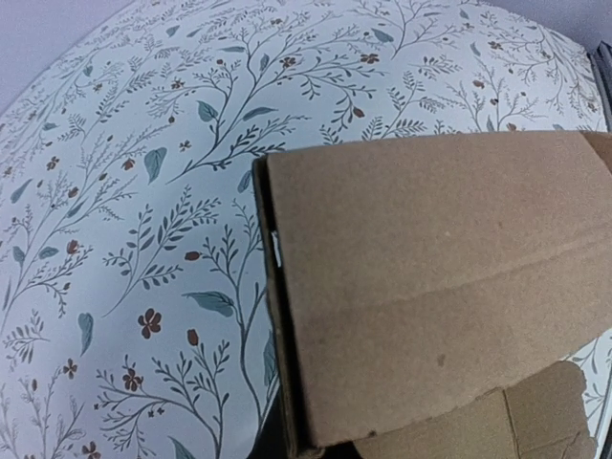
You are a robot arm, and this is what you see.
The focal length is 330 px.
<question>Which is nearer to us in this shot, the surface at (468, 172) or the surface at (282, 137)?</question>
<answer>the surface at (468, 172)</answer>
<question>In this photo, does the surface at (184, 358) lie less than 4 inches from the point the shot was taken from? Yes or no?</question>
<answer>no</answer>
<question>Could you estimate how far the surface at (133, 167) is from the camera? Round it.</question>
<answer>roughly 9 inches</answer>
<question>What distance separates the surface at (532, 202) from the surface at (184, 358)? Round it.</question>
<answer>roughly 7 inches</answer>
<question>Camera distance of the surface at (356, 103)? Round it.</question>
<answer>roughly 9 inches</answer>
